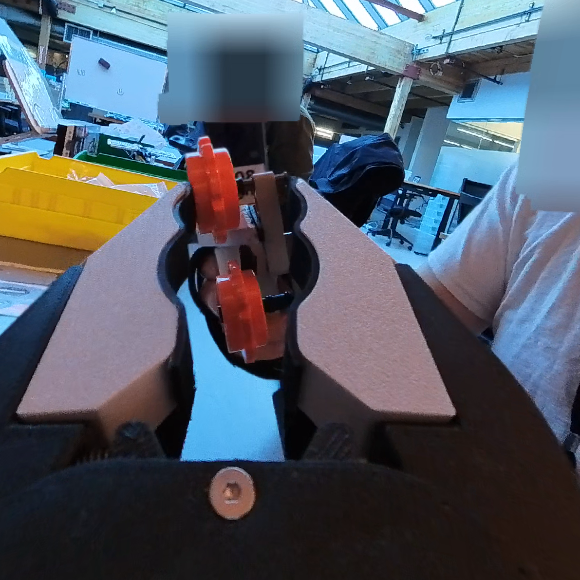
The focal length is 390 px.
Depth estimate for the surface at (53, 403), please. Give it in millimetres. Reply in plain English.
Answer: Along the camera's viewing axis, the surface at (53, 403) is 65 mm out.
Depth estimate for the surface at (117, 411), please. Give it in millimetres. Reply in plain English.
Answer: Along the camera's viewing axis, the surface at (117, 411) is 66 mm out.
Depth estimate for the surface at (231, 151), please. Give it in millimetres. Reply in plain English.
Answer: Along the camera's viewing axis, the surface at (231, 151) is 270 mm out.
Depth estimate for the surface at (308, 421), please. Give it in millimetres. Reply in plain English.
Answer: Along the camera's viewing axis, the surface at (308, 421) is 273 mm out.
